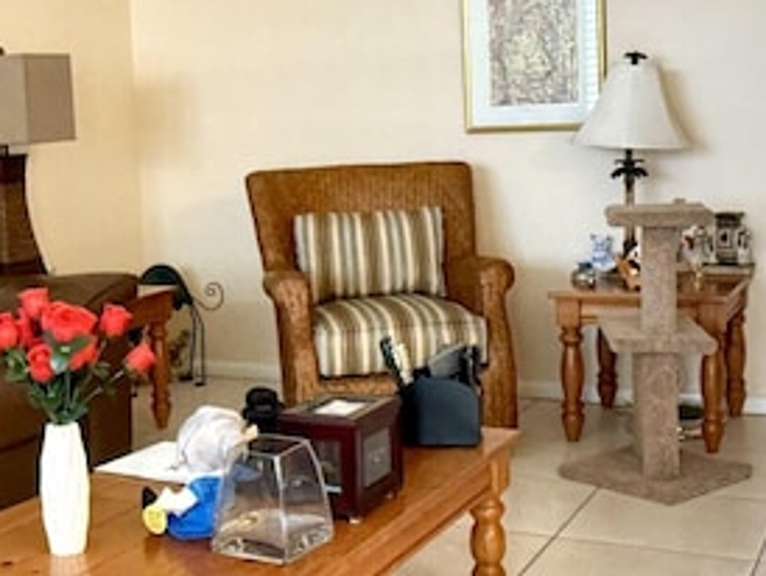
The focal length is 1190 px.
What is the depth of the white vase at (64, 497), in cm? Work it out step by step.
Endpoints: (65, 422), (64, 557)
Physical size ≈ 22.3 cm
Size in the image = √((65 − 64)² + (557 − 422)²) = 135 px
Distance from the camera = focal length × physical size / size in the image = 1190 × 22.3 / 135 = 196.6 cm
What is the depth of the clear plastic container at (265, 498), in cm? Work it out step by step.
Endpoints: (273, 433), (273, 563)
Physical size ≈ 21.2 cm
Size in the image = 563 − 433 = 130 px
Distance from the camera = focal length × physical size / size in the image = 1190 × 21.2 / 130 = 194.1 cm
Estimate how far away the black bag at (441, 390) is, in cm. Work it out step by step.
Endpoints: (450, 346), (450, 448)
Physical size ≈ 21.8 cm
Size in the image = 448 − 346 = 102 px
Distance from the camera = focal length × physical size / size in the image = 1190 × 21.8 / 102 = 254.3 cm
